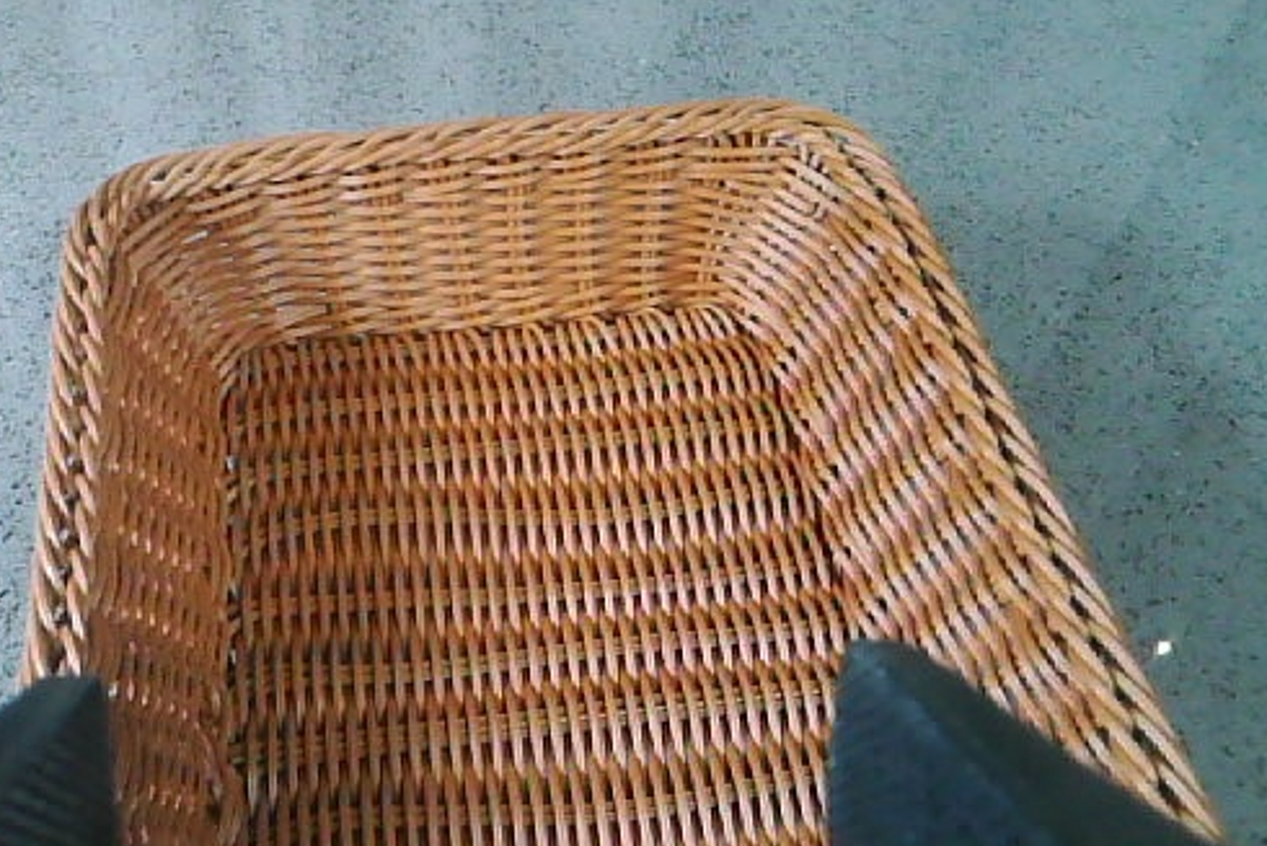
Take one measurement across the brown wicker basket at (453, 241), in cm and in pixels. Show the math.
Actual size ≈ 24.4 cm
Edge pixels: (27, 636), (1096, 583)
Apparent size = √((1096 − 27)² + (636 − 583)²) = 1070 px
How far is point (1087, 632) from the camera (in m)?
0.29
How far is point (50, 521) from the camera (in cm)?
30.1
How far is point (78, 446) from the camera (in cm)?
31.6
